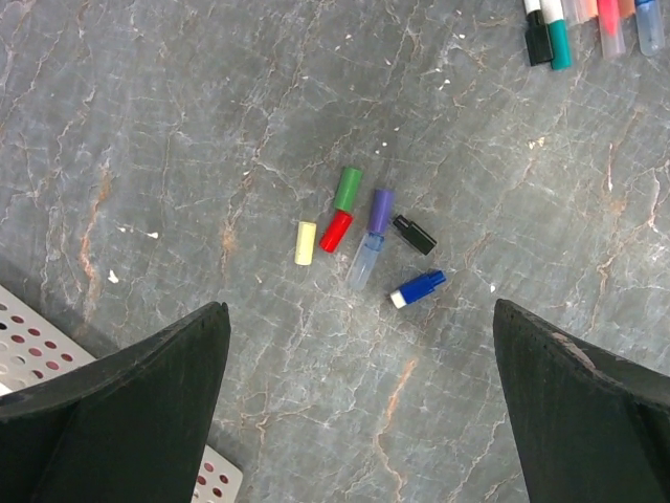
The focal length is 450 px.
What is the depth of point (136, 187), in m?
0.33
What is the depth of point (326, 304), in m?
0.34
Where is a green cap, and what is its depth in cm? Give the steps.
Location: (350, 180)
Opposite edges: (341, 209), (354, 167)
Apparent span = √((354 − 341)² + (209 − 167)²) = 44 px
Actual span ≈ 3.1 cm
Depth = focal length × actual span ÷ apparent span = 450 × 3.1 ÷ 44 = 31.7 cm
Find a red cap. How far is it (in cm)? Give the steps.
Location: (340, 222)
Opposite edges: (325, 251), (346, 213)
Apparent span = √((346 − 325)² + (251 − 213)²) = 43 px
Actual span ≈ 3.1 cm
Depth = focal length × actual span ÷ apparent span = 450 × 3.1 ÷ 43 = 32.4 cm
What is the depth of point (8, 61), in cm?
32.2
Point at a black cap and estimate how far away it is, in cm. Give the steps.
Location: (411, 231)
Opposite edges: (395, 219), (432, 249)
Apparent span = √((432 − 395)² + (249 − 219)²) = 48 px
Actual span ≈ 3.4 cm
Depth = focal length × actual span ÷ apparent span = 450 × 3.4 ÷ 48 = 31.9 cm
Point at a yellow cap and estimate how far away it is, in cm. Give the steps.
Location: (307, 227)
Opposite edges: (302, 264), (308, 222)
Apparent span = √((308 − 302)² + (264 − 222)²) = 42 px
Actual span ≈ 3.0 cm
Depth = focal length × actual span ÷ apparent span = 450 × 3.0 ÷ 42 = 32.1 cm
